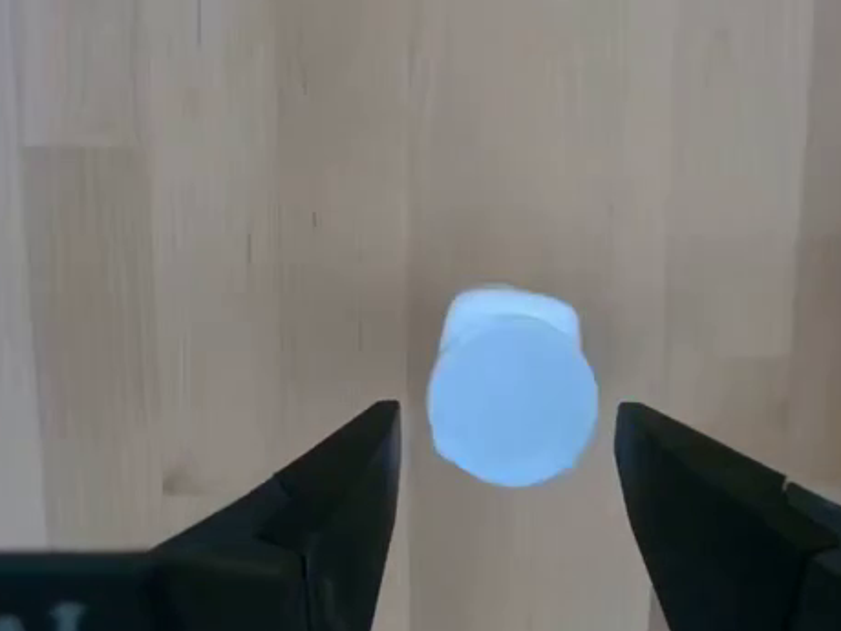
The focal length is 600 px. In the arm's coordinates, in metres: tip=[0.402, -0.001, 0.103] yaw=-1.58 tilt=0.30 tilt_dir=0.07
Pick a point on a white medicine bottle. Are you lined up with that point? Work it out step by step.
White medicine bottle: at (509, 397)
Spot straight below the gripper: (502, 400)
Gap right in the image: about 0.002 m
Gap up in the image: about 0.001 m
Image right, in the arm's axes = (cos(yaw), sin(yaw)) = (cos(-1.58), sin(-1.58)) = (-0.009, -1.000)
Image up, in the arm's axes = (-sin(yaw), cos(yaw)) = (1.000, -0.009)
Move = gap right * image right + gap up * image up = 0.002 * (-0.009, -1.000) + 0.001 * (1.000, -0.009) = (0.001, -0.002) m
Goal = tip + move = (0.402, -0.001) + (0.001, -0.002) = (0.403, -0.003) m
Distance to move = sqrt(0.001^2 + (-0.002)^2) = 0.002 m
Lined up (within 0.02 m)? 0.002 < 0.02, so yes
